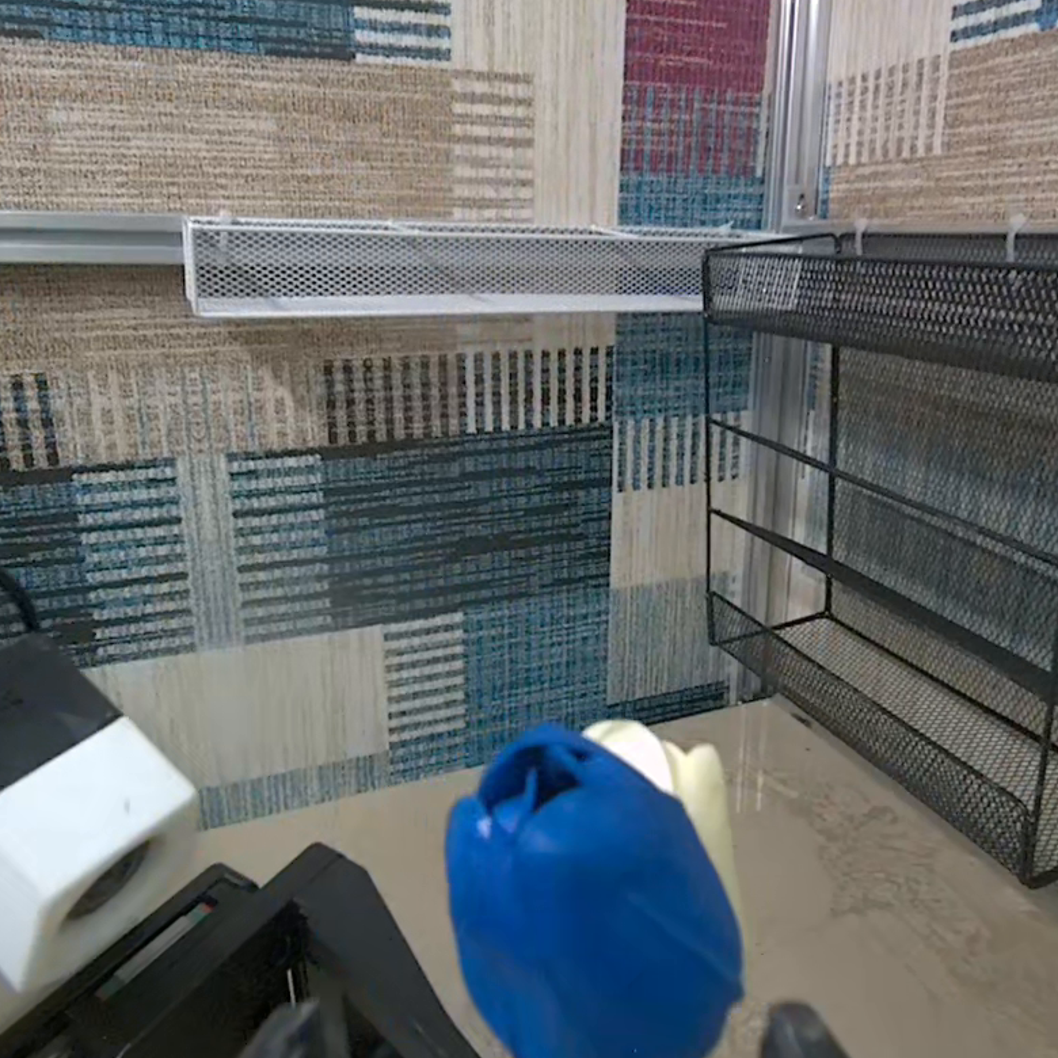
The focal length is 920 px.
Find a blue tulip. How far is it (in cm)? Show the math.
Position in the image: (589, 905)
Endpoints: (464, 975), (704, 852)
Apparent size = √((704 - 464)² + (975 - 852)²) = 270 px
Real size ≈ 3.1 cm
Depth = focal length × real size / apparent size = 920 × 3.1 / 270 = 10.6 cm
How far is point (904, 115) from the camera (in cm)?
67.9
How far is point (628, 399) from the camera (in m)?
0.793
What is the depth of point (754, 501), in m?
0.867
